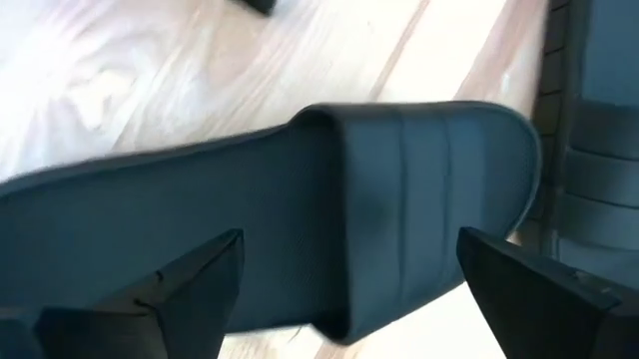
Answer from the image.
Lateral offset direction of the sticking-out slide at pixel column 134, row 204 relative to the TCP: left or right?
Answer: left
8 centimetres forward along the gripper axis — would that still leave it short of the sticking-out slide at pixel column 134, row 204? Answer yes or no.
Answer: no
